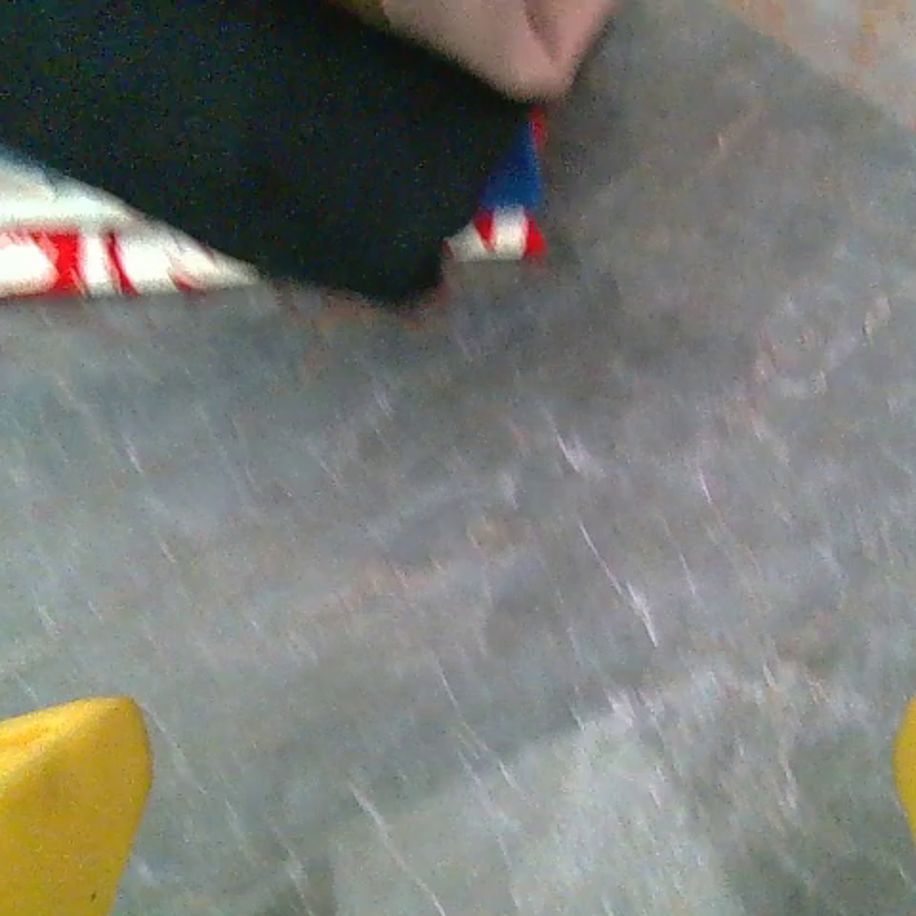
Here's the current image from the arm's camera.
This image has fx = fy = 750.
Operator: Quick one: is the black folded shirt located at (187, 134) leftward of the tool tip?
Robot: Yes
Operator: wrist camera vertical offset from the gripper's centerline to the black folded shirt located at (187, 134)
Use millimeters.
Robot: 66 up
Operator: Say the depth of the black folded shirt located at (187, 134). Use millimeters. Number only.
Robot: 132
